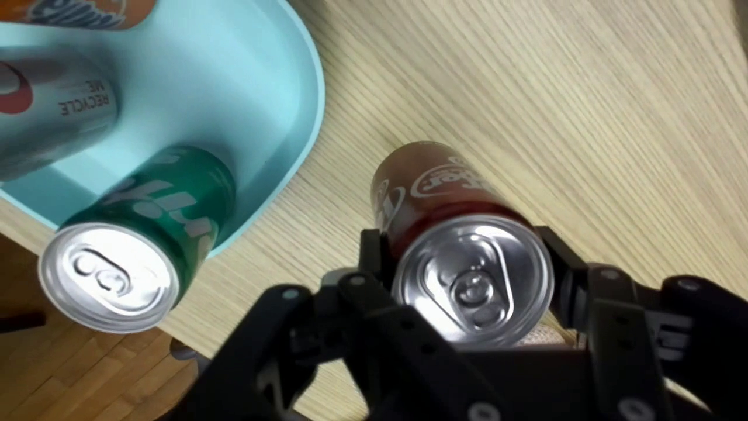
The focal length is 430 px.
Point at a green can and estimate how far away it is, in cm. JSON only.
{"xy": [193, 193], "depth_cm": 22.3}
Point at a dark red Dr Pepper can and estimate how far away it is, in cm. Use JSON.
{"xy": [426, 181], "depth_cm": 16.7}
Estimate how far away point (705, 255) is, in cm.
32.3
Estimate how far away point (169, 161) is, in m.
0.237
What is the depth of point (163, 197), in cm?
20.3
